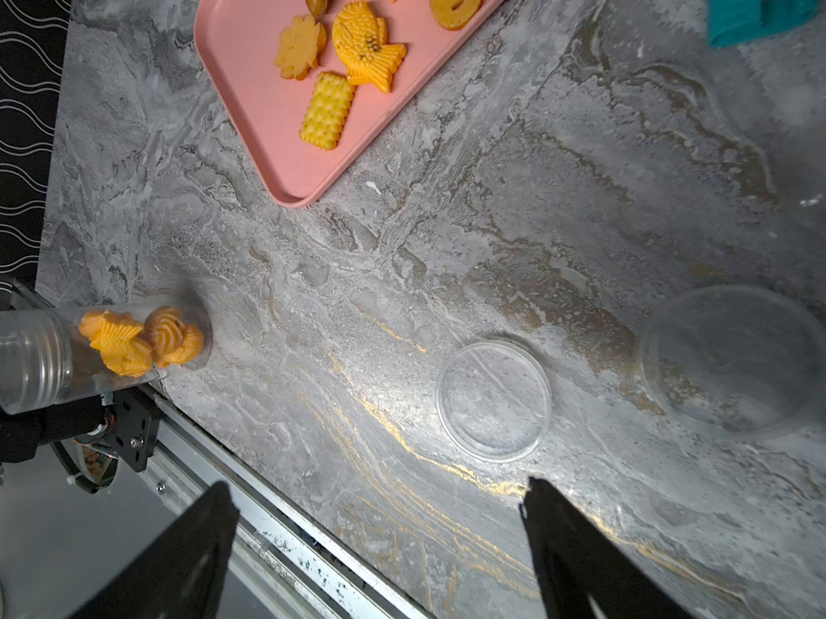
> Report the horizontal and vertical correction that brings the gripper in line with the pink tray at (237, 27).
Options: 5.2 inches right and 6.1 inches down | 5.2 inches right and 6.1 inches up | 5.2 inches left and 6.1 inches down | 5.2 inches left and 6.1 inches up
5.2 inches left and 6.1 inches up
> From the tips of the fingers, how far is it to the jar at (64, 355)?
Options: 1.6 inches | 10.2 inches | 3.0 inches | 5.5 inches
10.2 inches
> please estimate depth for the pink tray
Options: 57.2 inches | 12.1 inches | 26.3 inches
12.1 inches
